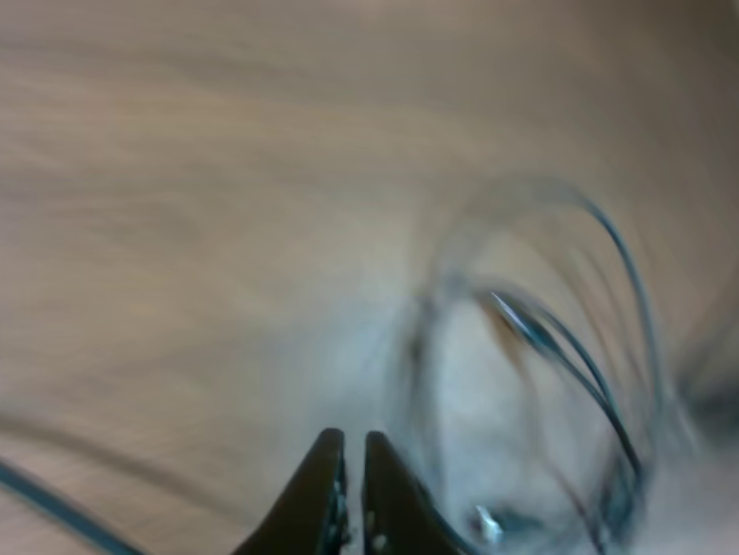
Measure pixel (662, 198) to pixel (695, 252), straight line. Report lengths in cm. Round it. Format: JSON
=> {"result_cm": 5}
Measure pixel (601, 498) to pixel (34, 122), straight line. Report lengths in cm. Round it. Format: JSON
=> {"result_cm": 29}
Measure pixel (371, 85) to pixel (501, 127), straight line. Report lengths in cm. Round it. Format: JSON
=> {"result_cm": 9}
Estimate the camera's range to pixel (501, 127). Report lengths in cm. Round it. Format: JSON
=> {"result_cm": 29}
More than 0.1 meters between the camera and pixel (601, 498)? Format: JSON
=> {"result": true}
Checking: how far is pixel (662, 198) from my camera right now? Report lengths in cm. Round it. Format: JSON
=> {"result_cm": 39}
